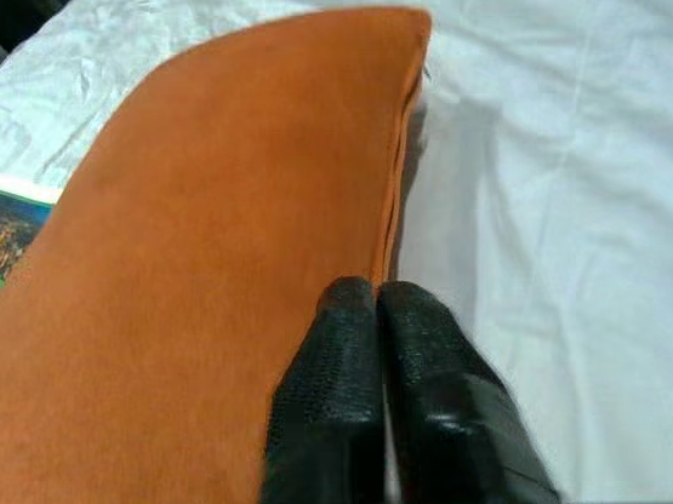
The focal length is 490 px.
How far is the point at [49, 344] away from the point at [621, 445] in centimetres? Leave out the unit. Answer: 21.9
Who's farther from the camera here, the point at [554, 175] or the point at [67, 402]? Answer: point at [554, 175]
Does the point at [515, 314] or the point at [49, 344] sit farther from the camera? Answer: point at [515, 314]
Depth of the point at [171, 4] from the viewer in centimetres? Leave out the unit. Answer: 66.5
Can you tell if the point at [621, 445] is closer to the camera than the point at [160, 492]? Answer: No.
